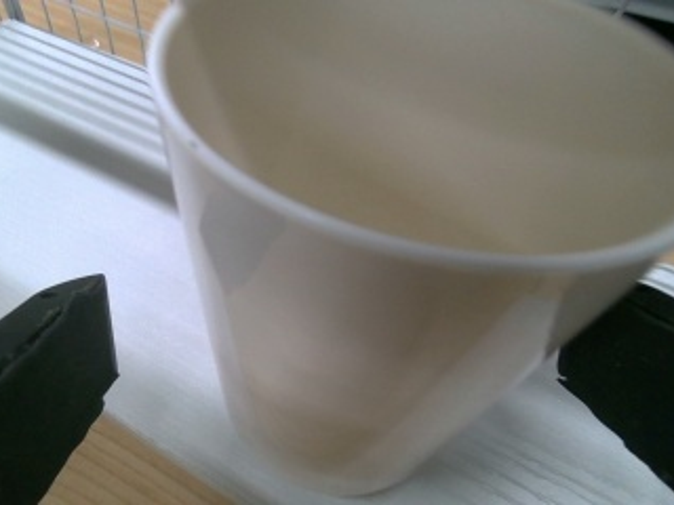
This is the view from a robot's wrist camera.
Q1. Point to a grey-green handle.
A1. not visible

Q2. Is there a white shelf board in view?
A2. yes

